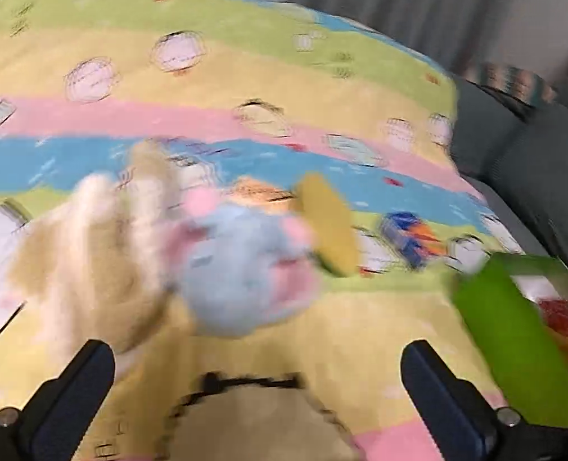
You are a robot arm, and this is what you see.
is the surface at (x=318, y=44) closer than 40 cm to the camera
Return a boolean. False
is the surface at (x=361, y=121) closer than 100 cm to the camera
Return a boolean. True
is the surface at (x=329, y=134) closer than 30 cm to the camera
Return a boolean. False
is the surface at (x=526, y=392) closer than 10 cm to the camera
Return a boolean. False
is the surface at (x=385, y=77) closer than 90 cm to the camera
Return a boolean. True
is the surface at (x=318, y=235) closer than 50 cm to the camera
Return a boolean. True
